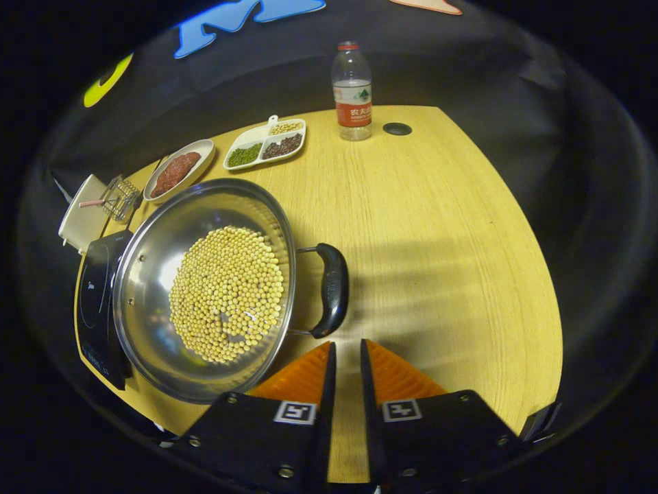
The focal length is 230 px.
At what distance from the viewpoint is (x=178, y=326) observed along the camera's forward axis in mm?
220

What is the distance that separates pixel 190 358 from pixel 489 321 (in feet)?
1.133

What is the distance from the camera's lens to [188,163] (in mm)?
396

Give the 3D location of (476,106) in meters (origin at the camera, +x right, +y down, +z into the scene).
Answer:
(0.344, -0.393, 0.332)

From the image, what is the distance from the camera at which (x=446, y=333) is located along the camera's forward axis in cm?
17.9

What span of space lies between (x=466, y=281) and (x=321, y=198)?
0.702ft

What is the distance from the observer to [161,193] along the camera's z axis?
36.2 centimetres

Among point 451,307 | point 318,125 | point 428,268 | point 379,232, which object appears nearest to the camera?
point 451,307

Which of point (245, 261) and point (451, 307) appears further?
point (245, 261)

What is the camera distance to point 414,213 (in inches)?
9.95

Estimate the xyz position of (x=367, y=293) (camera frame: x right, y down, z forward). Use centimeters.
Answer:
(3.9, 5.3, 21.5)

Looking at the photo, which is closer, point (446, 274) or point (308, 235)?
point (446, 274)

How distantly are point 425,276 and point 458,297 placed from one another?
0.045 m

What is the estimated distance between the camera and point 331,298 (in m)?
0.157

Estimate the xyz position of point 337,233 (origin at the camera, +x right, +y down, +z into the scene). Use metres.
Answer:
(0.010, -0.018, 0.256)

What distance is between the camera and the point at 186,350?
0.202 metres

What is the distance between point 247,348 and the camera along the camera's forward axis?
0.197 m

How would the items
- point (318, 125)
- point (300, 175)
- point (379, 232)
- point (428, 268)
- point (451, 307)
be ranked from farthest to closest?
point (318, 125) → point (300, 175) → point (379, 232) → point (428, 268) → point (451, 307)

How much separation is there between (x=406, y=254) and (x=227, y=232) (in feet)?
0.749

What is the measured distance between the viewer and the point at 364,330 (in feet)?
0.647

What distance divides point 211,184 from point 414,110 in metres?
0.454

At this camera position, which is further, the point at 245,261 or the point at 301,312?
the point at 245,261

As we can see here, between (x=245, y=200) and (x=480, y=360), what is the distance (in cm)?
32.3
